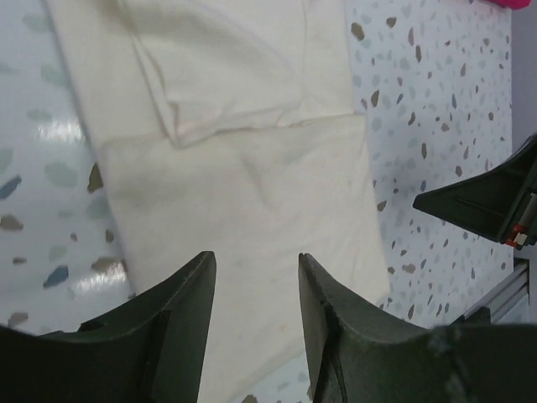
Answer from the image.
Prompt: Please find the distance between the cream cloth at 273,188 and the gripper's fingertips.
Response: 14 cm

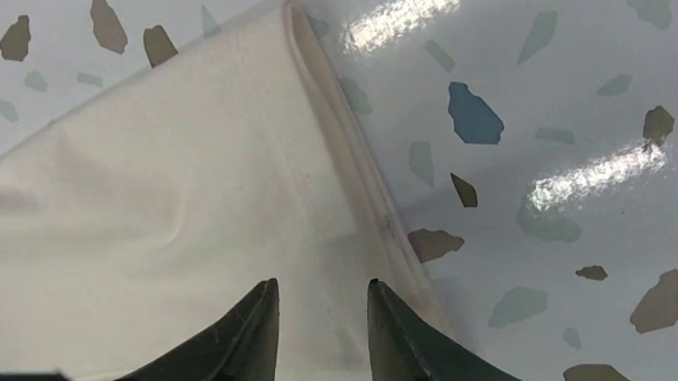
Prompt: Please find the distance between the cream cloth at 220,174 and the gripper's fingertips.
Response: 6 cm

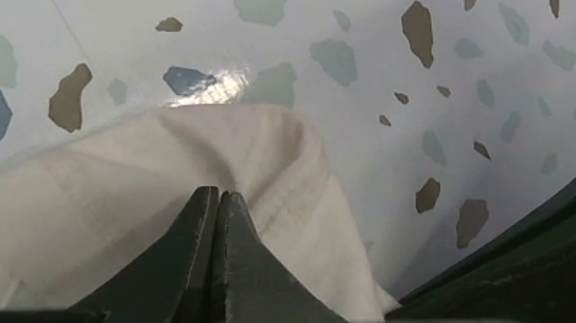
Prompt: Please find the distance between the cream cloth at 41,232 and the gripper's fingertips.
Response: 5 cm

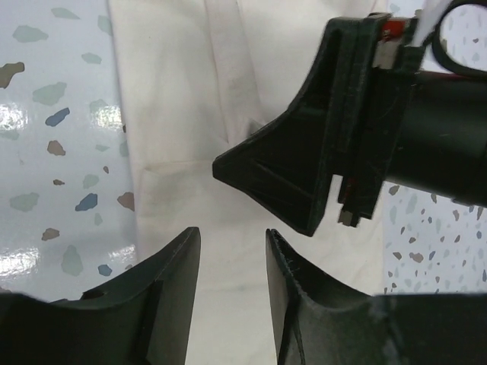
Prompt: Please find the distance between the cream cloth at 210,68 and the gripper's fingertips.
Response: 14 cm

